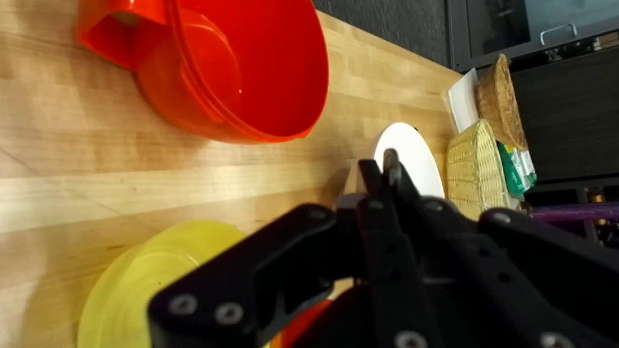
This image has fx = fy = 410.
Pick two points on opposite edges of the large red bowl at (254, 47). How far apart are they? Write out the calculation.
Physical size ≈ 16.7 cm
Edge pixels: (82, 44), (325, 44)
Size in pixels = 325 - 82 = 243 px
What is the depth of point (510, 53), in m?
3.86
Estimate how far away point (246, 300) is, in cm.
8.8
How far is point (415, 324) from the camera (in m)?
0.07
